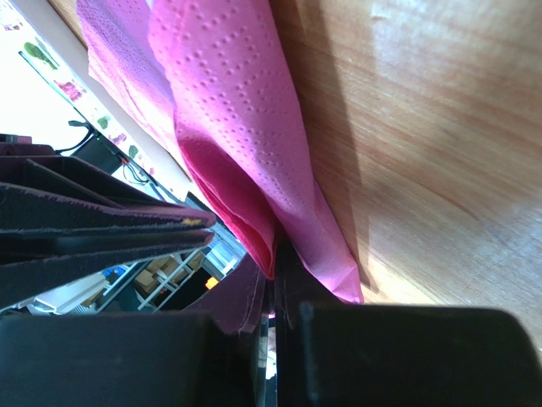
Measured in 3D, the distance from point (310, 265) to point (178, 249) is 6 centimetres.
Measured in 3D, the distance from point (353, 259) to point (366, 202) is 5 centimetres.
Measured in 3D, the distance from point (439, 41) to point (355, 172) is 5 centimetres.
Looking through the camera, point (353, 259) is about 15 centimetres away.
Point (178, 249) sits 15 centimetres from the camera.
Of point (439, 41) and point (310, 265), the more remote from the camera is point (310, 265).
